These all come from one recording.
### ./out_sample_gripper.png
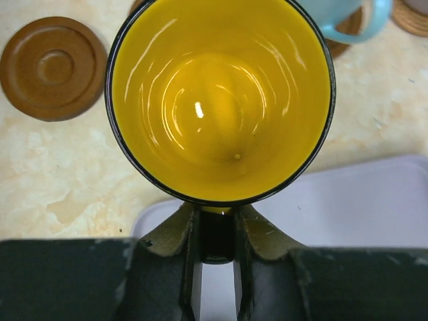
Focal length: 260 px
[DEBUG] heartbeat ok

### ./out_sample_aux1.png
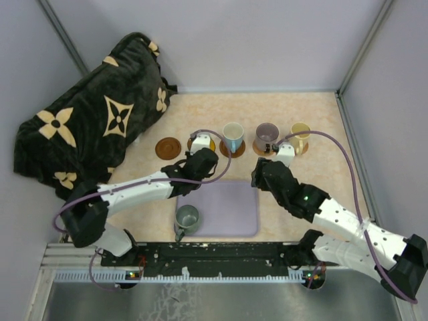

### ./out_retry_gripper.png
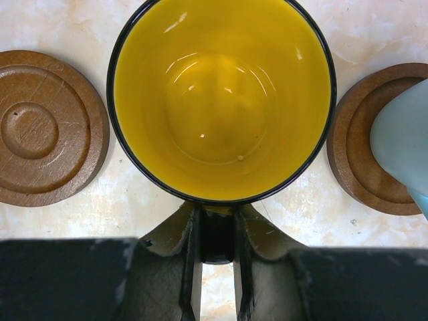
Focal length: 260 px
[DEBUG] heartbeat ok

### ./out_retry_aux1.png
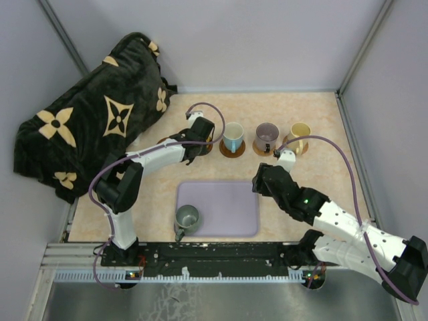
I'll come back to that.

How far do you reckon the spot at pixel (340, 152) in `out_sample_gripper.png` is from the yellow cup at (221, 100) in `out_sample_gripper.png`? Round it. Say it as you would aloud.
seven inches

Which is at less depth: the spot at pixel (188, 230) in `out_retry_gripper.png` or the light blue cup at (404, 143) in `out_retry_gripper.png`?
the spot at pixel (188, 230) in `out_retry_gripper.png`

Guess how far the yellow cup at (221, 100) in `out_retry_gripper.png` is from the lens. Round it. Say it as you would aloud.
six inches

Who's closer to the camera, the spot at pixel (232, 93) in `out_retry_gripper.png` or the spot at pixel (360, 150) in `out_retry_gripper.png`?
the spot at pixel (232, 93) in `out_retry_gripper.png`

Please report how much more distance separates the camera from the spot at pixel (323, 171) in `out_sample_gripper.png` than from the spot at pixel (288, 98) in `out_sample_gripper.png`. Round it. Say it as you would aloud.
five inches

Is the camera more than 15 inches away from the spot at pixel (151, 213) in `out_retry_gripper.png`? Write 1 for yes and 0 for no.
0

